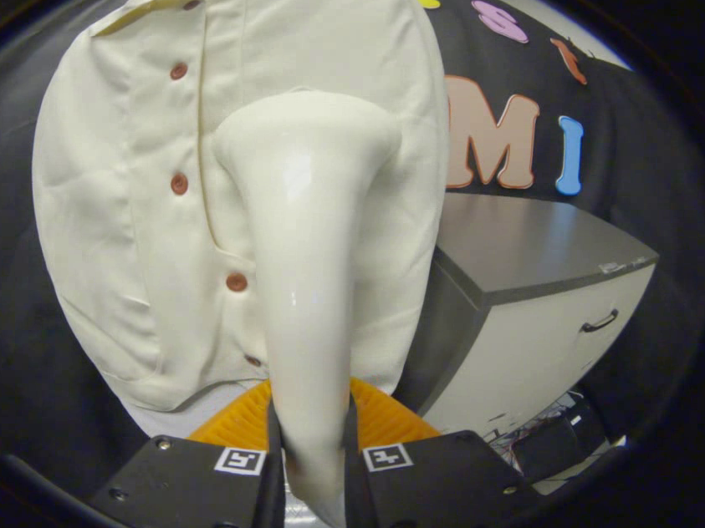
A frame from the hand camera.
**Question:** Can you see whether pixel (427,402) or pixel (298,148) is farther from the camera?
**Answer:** Pixel (427,402), it's more distant.

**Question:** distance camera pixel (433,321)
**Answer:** Somewhere near 9.0 inches.

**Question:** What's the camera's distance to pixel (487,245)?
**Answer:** 9.6 inches, roughly.

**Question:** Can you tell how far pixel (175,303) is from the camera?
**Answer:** Pixel (175,303) sits about 6.8 inches away.

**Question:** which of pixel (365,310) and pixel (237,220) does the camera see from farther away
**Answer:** Pixel (365,310), I'd say.

